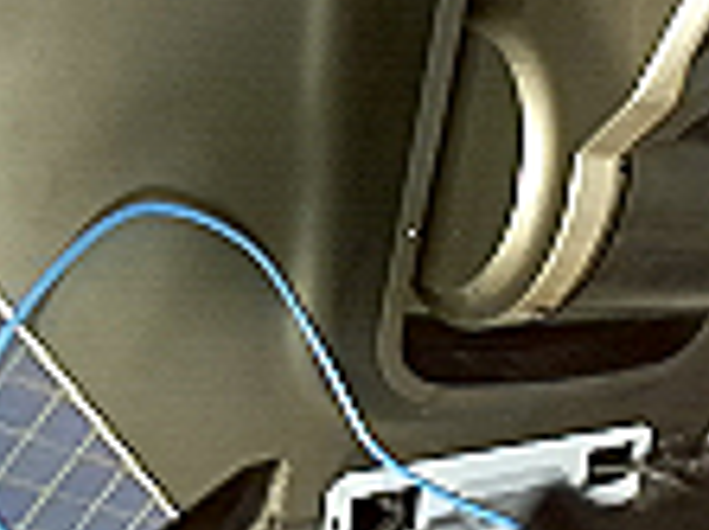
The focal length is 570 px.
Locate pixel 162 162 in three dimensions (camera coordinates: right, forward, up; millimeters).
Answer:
(-71, 213, 38)

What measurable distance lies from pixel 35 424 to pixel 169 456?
0.393m

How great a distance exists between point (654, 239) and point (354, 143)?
0.116 meters

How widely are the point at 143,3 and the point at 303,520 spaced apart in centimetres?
23.8

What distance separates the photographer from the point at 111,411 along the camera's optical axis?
22.9cm

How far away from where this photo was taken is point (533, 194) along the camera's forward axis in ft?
0.595

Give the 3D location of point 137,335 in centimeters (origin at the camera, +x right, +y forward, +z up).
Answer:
(-8.5, 22.5, -2.8)

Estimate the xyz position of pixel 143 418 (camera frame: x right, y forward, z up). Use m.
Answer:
(-0.086, 0.235, -0.063)

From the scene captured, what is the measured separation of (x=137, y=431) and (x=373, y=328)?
0.106 m

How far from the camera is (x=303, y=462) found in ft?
0.894

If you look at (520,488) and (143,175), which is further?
(520,488)

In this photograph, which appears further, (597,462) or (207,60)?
(597,462)

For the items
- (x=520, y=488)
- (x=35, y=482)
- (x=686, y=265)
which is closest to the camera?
(x=686, y=265)

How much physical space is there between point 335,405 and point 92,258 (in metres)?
0.125

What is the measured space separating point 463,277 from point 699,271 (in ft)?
0.291

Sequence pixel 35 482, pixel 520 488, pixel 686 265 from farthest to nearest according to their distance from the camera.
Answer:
pixel 35 482, pixel 520 488, pixel 686 265

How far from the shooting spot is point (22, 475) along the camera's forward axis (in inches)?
22.30

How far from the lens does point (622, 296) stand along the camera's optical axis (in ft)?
0.681

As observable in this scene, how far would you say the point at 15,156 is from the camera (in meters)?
0.194

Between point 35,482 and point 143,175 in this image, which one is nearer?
point 143,175

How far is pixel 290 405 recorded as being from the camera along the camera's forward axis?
0.854 ft

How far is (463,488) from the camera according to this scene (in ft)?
1.017

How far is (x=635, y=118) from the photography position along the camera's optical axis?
165 millimetres
